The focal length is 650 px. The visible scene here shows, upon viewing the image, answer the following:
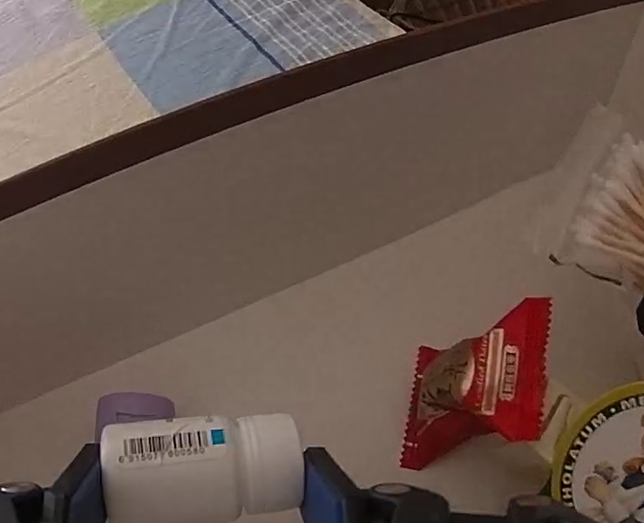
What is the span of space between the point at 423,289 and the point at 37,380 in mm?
161

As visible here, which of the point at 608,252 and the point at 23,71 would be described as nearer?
the point at 608,252

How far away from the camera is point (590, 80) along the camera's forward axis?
26.7 cm

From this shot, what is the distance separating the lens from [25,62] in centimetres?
35.2

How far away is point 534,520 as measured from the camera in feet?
0.295

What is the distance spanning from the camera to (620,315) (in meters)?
0.275

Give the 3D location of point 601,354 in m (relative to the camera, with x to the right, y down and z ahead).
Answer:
(0.123, 0.038, 0.264)

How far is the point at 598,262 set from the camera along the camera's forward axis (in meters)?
0.213

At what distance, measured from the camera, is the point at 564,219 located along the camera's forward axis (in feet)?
0.727

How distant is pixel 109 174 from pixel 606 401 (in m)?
0.161

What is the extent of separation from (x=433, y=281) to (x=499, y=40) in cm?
10.8

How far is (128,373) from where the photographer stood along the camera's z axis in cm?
24.4

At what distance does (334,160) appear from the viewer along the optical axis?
0.217 m

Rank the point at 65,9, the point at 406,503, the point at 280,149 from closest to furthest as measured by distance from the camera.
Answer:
the point at 406,503 < the point at 280,149 < the point at 65,9

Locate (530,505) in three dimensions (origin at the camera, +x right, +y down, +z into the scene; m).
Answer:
(0.035, 0.038, 0.097)

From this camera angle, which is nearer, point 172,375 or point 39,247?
point 39,247

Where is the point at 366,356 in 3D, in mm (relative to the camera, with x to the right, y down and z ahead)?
(18, 37, 256)

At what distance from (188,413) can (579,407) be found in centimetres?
14.2

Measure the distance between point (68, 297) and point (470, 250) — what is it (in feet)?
0.570

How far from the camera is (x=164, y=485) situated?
131mm

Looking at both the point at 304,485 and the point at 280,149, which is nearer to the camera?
the point at 304,485

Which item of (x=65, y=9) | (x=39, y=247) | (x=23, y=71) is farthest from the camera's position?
(x=65, y=9)

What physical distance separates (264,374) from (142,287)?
0.062m
